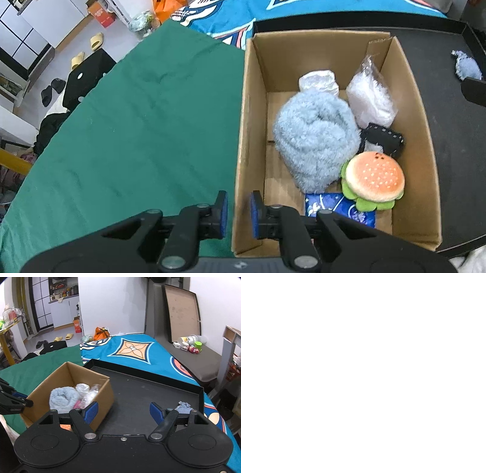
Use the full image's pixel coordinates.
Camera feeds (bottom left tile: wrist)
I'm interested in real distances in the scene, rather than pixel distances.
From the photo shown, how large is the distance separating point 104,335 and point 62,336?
3.432 feet

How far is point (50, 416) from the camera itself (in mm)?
76

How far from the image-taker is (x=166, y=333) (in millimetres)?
616

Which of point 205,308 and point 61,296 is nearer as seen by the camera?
point 205,308

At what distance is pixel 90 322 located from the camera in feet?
4.04

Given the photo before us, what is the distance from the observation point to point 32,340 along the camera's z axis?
6.025 feet

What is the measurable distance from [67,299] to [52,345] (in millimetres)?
1442

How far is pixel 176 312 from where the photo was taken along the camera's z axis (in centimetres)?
56.4

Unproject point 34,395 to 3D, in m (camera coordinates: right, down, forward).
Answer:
(-0.202, 0.042, 0.192)

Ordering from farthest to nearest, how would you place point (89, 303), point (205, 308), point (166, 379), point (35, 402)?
point (89, 303) → point (205, 308) → point (166, 379) → point (35, 402)

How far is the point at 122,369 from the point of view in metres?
0.35

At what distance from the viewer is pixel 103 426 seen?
0.24 meters

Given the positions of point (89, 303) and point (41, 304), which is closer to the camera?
point (89, 303)

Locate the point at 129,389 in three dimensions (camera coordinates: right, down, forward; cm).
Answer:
(1.6, 3.7, 31.4)

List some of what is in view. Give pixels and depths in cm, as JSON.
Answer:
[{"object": "black tray", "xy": [150, 394], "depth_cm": 29.6}]

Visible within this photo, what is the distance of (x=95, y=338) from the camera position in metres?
1.23

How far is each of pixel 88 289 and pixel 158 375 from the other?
1.28 m

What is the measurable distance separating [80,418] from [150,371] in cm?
32.8
